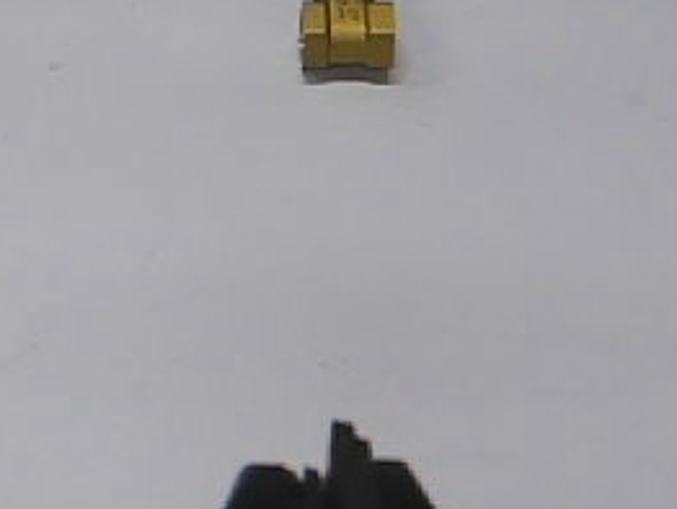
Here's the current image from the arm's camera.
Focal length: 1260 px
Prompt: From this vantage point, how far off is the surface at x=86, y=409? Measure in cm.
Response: roughly 37.1cm

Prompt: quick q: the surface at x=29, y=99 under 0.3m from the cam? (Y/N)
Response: N

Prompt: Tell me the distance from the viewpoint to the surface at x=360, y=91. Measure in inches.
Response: roughly 18.2in

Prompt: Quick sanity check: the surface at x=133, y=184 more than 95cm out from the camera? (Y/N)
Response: N

